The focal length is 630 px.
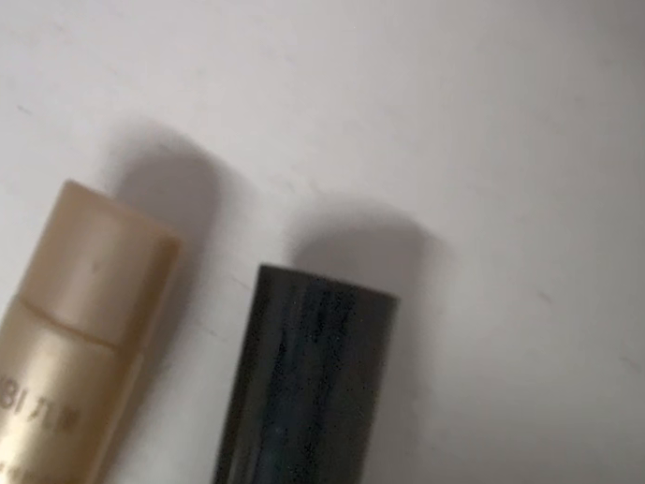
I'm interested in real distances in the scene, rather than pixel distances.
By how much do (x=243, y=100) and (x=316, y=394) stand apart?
0.143 feet

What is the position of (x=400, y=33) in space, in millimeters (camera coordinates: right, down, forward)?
(11, -29, 100)

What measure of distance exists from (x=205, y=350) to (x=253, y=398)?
1.7cm

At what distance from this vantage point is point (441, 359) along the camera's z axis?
0.097m

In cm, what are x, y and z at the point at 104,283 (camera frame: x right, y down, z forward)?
(-2.9, 0.5, 8.0)

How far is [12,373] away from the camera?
7.9 centimetres

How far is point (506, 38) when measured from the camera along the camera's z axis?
10.1 cm

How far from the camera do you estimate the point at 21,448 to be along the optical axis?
0.078 meters

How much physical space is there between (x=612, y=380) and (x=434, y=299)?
0.028 meters

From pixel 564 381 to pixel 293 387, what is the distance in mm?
43

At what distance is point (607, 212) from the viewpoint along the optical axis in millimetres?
100

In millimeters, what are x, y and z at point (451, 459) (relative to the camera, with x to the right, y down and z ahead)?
(19, 31, 97)

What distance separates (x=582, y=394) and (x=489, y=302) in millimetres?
19

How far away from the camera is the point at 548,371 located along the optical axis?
0.322 ft

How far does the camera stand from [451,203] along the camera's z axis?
0.324 ft

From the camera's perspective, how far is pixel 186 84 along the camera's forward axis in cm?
9.7

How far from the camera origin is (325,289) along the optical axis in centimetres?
8.1
